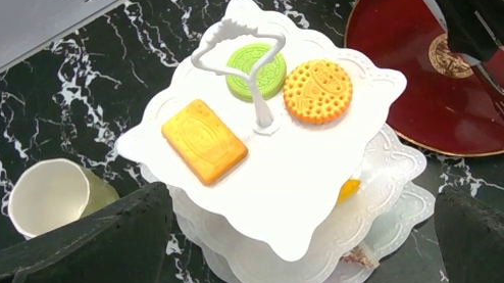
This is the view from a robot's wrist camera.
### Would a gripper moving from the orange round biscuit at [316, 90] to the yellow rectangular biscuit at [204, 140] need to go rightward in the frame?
no

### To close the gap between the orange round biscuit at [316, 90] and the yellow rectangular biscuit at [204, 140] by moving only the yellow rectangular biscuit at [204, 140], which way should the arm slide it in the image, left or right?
right

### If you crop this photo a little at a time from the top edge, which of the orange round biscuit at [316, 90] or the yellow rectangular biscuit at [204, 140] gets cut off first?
the orange round biscuit

